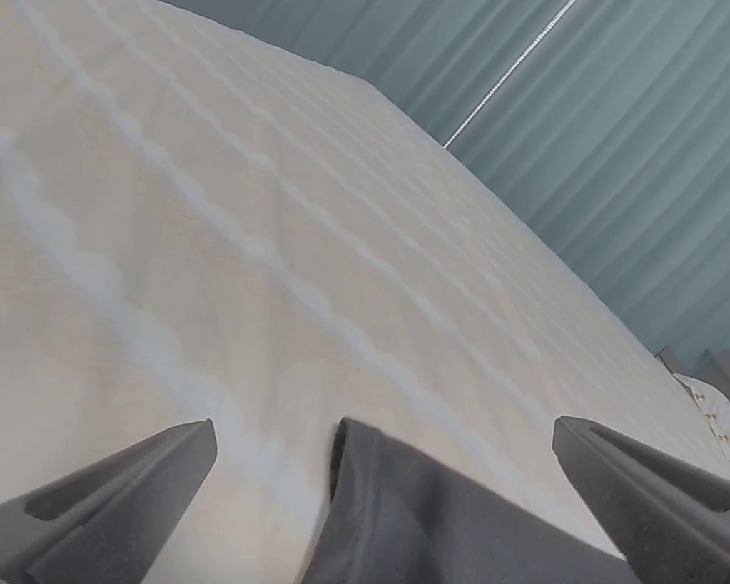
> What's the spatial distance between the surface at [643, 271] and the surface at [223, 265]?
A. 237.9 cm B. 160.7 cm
B
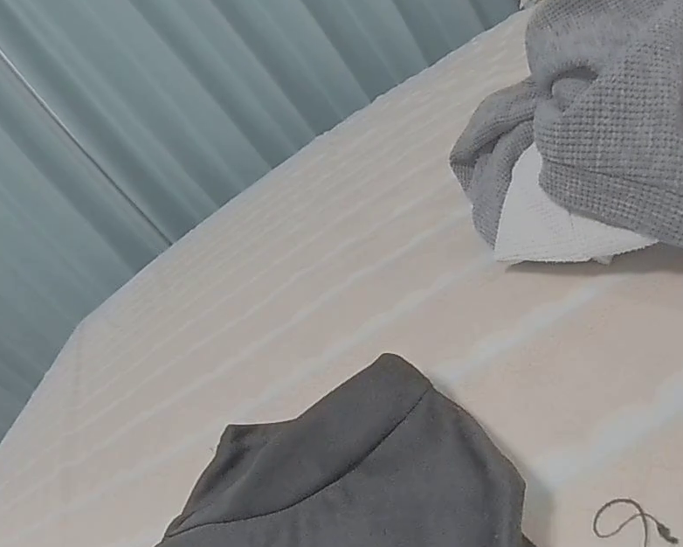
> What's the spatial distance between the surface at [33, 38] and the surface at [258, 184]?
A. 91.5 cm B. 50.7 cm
A
